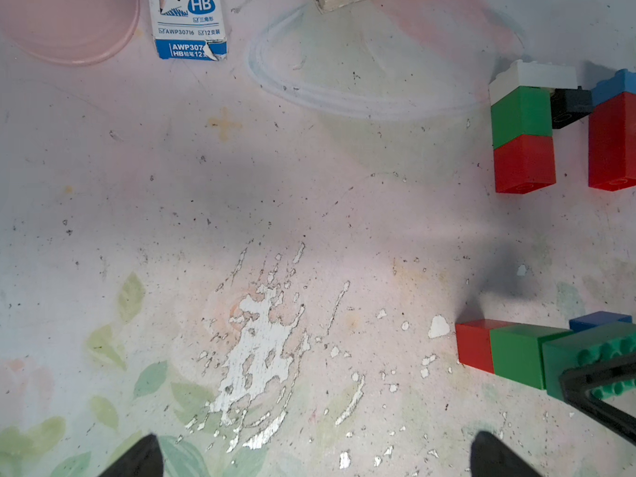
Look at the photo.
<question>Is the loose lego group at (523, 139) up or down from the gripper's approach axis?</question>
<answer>The gripper should go up.</answer>
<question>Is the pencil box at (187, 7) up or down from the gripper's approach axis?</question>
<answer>Move the gripper up.</answer>
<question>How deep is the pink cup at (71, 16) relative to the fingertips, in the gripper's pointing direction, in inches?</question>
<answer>I'd say 6.2 inches.</answer>
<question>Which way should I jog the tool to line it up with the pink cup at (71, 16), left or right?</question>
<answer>Should be left.</answer>
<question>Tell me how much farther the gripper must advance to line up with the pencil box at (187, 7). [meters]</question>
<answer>Looks like 0.209 meters.</answer>
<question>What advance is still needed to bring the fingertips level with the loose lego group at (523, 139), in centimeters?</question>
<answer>Something like 21.5 centimeters.</answer>
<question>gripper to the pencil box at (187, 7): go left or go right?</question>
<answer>Left, judging by the image.</answer>
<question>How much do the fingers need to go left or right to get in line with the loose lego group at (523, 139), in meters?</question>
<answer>Something like 0.174 meters to the right.</answer>
